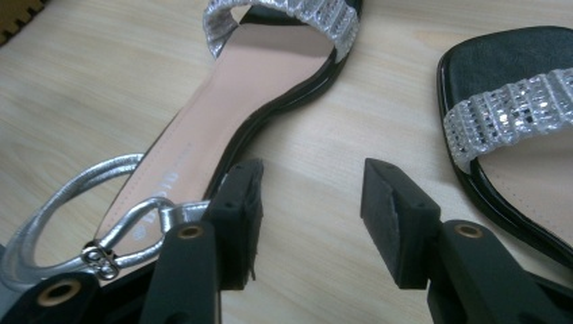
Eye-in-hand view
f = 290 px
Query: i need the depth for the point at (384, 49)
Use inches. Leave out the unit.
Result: 7.2
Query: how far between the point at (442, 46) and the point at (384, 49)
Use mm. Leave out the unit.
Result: 33
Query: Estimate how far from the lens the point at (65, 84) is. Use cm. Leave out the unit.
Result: 25.1
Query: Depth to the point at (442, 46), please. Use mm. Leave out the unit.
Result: 175
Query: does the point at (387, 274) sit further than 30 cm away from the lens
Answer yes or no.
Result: no
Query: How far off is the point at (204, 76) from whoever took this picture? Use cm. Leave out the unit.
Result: 21.4
